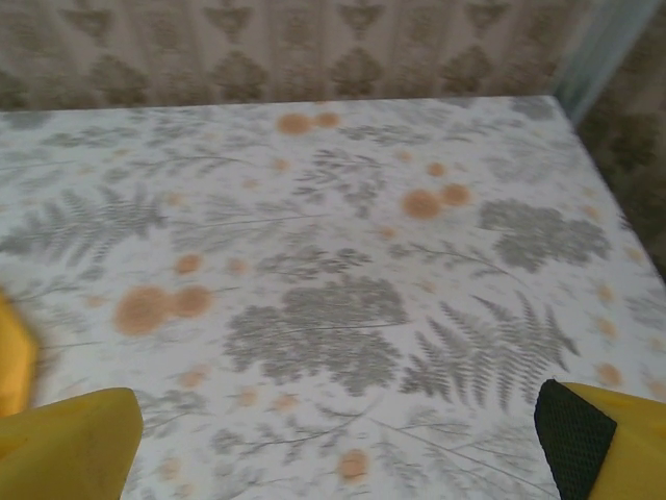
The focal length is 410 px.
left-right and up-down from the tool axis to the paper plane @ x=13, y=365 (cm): left 24; down 13
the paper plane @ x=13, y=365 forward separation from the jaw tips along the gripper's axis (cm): 17
